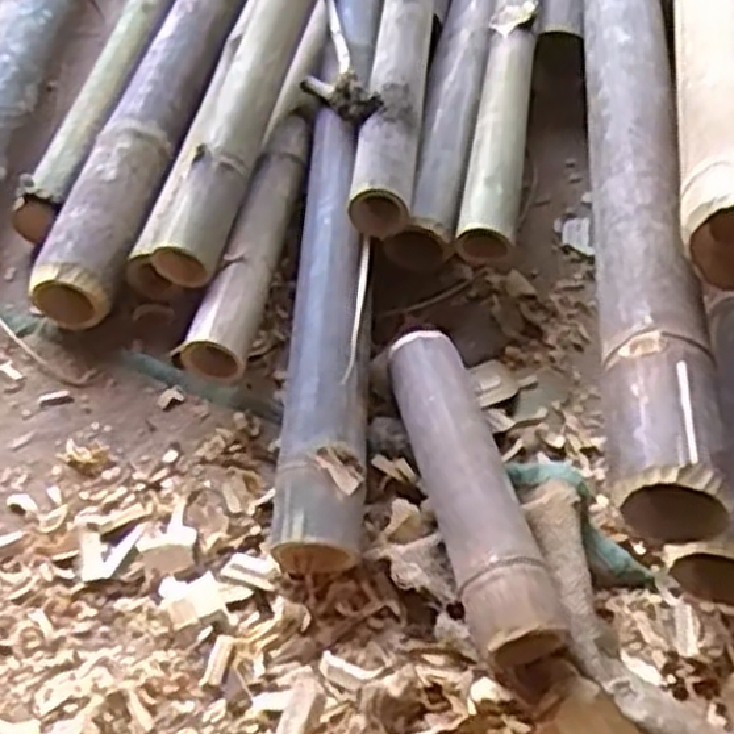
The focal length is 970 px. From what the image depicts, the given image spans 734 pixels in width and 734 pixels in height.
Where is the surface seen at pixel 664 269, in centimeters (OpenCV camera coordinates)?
(17.3, -5.8, 58.1)

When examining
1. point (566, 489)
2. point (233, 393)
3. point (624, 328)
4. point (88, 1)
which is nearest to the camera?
point (624, 328)

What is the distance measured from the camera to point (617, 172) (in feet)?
2.11

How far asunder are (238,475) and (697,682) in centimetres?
30.7

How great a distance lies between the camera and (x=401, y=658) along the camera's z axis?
0.59 m

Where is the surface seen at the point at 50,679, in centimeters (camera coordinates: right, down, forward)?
(-19.2, 18.9, 59.2)

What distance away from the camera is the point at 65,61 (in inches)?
36.75

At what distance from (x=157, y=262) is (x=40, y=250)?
10.0cm

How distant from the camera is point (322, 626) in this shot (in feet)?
2.01

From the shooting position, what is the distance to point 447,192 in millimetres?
750

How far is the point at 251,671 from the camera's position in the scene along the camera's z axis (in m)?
0.60

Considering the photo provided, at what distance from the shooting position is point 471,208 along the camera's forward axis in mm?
721

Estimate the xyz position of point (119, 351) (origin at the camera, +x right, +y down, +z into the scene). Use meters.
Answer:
(-0.192, -0.012, 0.738)

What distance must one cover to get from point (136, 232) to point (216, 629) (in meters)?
0.31

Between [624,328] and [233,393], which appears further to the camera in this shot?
[233,393]

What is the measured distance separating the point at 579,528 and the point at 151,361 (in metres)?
0.33

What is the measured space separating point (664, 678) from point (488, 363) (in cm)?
24.2

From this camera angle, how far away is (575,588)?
59.8cm

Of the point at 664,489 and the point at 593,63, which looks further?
the point at 593,63

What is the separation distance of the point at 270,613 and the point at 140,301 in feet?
0.89

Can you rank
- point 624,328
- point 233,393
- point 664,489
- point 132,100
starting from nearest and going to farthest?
point 664,489 → point 624,328 → point 233,393 → point 132,100

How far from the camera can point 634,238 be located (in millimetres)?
602

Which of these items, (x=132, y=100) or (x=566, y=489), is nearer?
(x=566, y=489)
